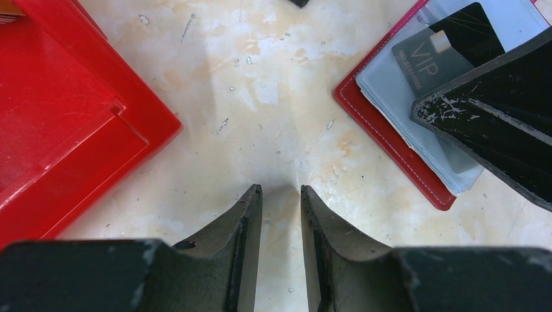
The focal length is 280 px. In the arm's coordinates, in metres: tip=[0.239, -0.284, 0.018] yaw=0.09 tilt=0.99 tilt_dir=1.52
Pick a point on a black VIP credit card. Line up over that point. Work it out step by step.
Black VIP credit card: at (457, 45)
Where the gripper would land: (277, 192)
Offset right in the picture ≈ 0.100 m
Offset up in the picture ≈ 0.084 m
Picture right, in the arm's axes = (cos(yaw), sin(yaw)) = (cos(0.09), sin(0.09)) = (0.996, 0.090)
Picture up, in the arm's axes = (-sin(yaw), cos(yaw)) = (-0.090, 0.996)
Move = offset right * picture right + offset up * picture up = 0.100 * (0.996, 0.090) + 0.084 * (-0.090, 0.996) = (0.092, 0.093) m
Goal = tip + move = (0.239, -0.284) + (0.092, 0.093) = (0.331, -0.191) m
Length of the move = sqrt(0.092^2 + 0.093^2) = 0.131 m
Lined up already (within 0.02 m)? 0.131 >= 0.02, so no
